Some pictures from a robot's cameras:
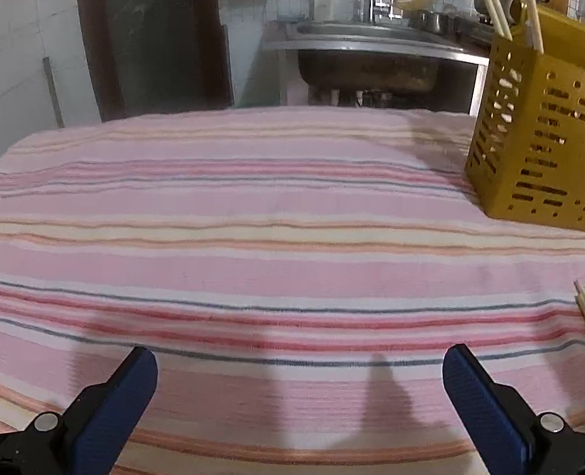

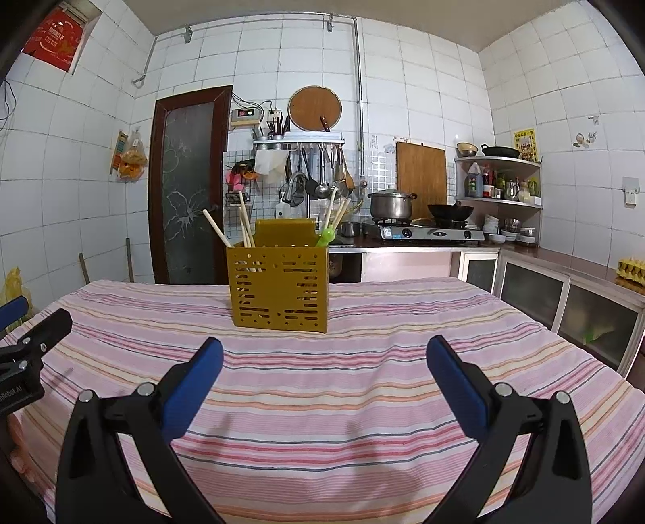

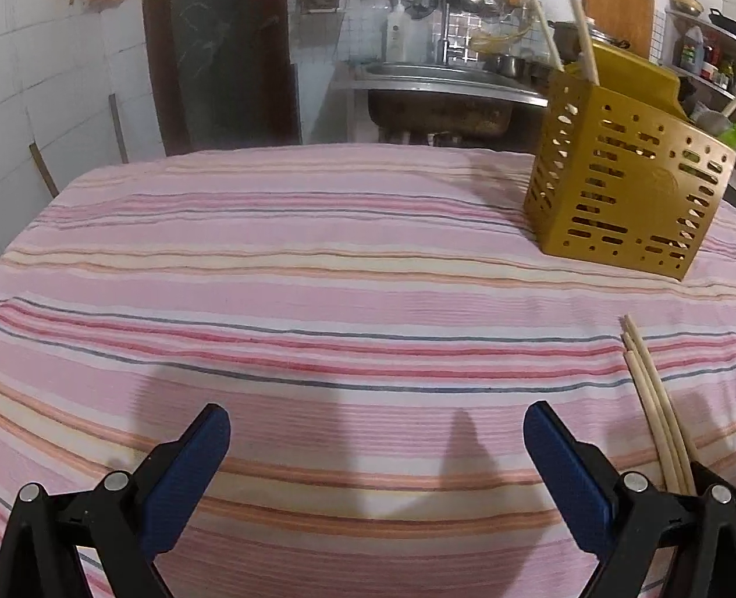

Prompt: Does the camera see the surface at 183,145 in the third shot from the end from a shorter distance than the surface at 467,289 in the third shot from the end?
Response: nope

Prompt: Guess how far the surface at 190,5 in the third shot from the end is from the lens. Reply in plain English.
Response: Estimated at 116.8 centimetres.

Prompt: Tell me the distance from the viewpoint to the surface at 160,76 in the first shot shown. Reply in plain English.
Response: Depth: 137.4 centimetres.

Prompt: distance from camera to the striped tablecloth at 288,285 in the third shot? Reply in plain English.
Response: 20.4 centimetres from the camera.

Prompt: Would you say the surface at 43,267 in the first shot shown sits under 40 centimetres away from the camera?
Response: yep

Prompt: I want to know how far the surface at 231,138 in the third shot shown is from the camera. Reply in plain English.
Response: The camera is 141.8 centimetres from the surface at 231,138 in the third shot shown.

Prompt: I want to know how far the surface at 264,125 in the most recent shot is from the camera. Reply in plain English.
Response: I'd estimate 138.3 centimetres.

